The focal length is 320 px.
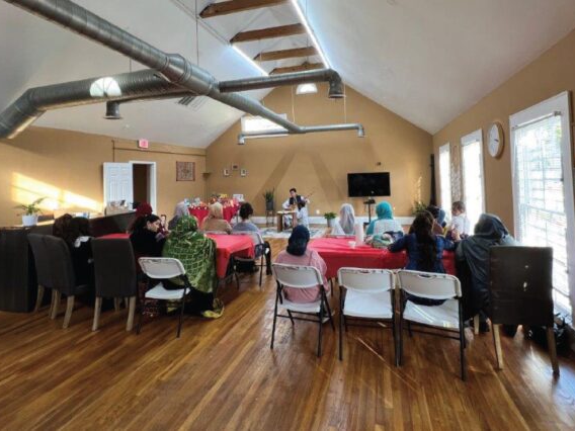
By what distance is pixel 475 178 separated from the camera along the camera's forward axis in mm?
5407

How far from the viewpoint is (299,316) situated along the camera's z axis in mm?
3531

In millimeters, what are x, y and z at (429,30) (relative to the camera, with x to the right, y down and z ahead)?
(1637, -2130, 3715)

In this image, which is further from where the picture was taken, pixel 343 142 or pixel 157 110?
pixel 343 142

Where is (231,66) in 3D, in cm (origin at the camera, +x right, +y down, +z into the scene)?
(-128, -340, 725)

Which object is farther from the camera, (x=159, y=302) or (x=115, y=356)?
(x=159, y=302)

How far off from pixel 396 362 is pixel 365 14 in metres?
4.09

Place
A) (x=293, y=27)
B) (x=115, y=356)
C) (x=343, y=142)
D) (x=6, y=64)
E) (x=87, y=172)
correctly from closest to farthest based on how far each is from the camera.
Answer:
(x=115, y=356) → (x=6, y=64) → (x=293, y=27) → (x=87, y=172) → (x=343, y=142)

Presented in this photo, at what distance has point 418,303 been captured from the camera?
262 cm

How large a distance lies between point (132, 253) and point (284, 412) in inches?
79.0

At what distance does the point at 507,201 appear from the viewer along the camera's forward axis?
156 inches

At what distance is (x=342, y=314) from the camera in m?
2.58

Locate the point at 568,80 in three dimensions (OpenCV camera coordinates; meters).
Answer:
(2.24, -1.08, 2.59)

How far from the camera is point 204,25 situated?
219 inches

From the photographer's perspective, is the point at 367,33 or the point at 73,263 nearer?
the point at 73,263

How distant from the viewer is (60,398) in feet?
7.11

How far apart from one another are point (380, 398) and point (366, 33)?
4655 mm

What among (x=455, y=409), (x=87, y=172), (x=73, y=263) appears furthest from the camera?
(x=87, y=172)

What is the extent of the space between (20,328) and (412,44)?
5.71 m

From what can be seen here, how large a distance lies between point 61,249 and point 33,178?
379cm

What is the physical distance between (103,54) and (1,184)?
281 cm

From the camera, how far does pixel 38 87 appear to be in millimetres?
4401

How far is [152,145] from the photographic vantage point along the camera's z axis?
884 centimetres
